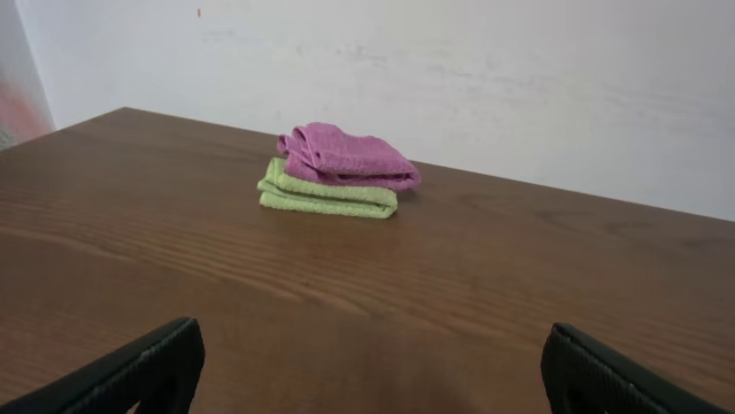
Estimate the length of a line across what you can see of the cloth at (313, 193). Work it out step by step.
Physical span ≈ 15.6 cm
Edges: (262, 179), (389, 216)
Span in pixels = √((389 − 262)² + (216 − 179)²) = 132 px
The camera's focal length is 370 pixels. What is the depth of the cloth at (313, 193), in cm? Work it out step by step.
Distance from the camera = focal length × physical span / span in pixels = 370 × 15.6 / 132 = 43.7 cm
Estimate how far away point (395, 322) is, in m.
0.320
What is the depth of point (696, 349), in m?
0.337
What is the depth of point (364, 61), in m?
0.597
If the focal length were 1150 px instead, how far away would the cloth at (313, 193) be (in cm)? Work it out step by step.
Distance from the camera = focal length × physical span / span in pixels = 1150 × 15.6 / 132 = 135.9 cm
